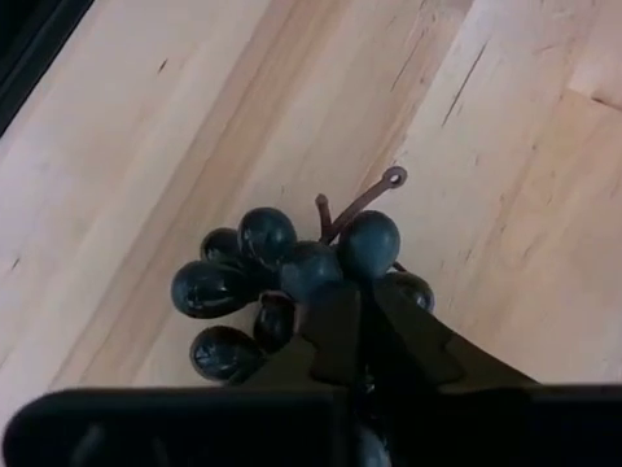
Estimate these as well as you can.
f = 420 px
quick check: pixel (65, 108) or the top grapes near (314, 273) closer to cam?
The top grapes near (314, 273)

Estimate the distance between the camera and pixel (268, 347). No need to be exact. Write numbers in words.
One hundred twenty-six millimetres

Check whether the distance from the camera to pixel (520, 223) is below 90 millimetres. True or false?
False

Estimate depth: pixel (467, 55). No need to be exact. Write numbers in words.
One hundred fifty-nine millimetres

Tell me how far into the scene pixel (294, 262) sits, measured from the camera. No need to be exact. Write numbers in words.
One hundred eleven millimetres

What depth would a depth sensor at the camera report for pixel (61, 184)? No need to be exact. Write numbers in words.
One hundred sixty-four millimetres

Please verify whether the lens is less than 100 millimetres from pixel (502, 203). True or false?
False

